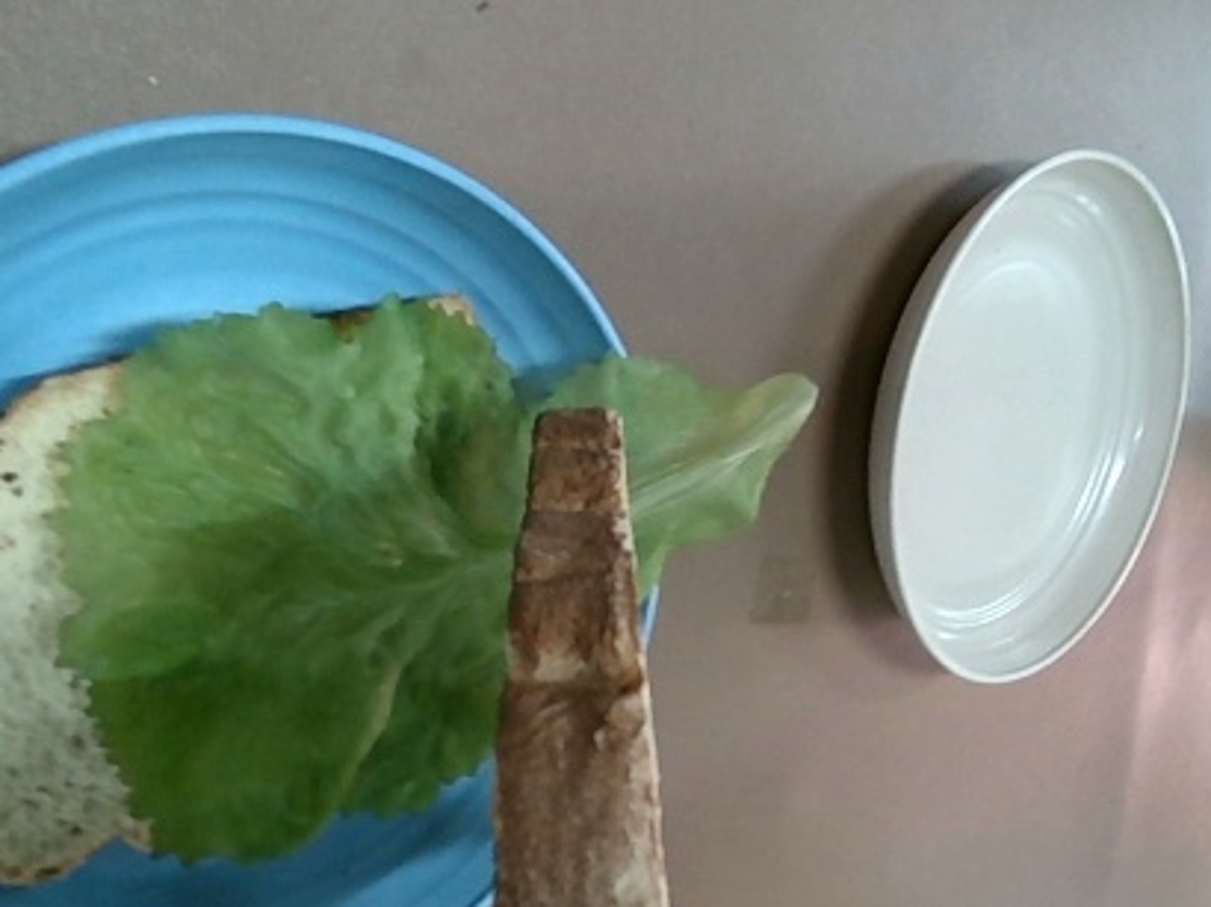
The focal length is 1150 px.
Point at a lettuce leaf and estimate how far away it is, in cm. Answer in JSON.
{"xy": [290, 515], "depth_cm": 23.0}
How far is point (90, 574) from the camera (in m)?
0.217
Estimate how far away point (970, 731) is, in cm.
48.8
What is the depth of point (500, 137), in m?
0.274
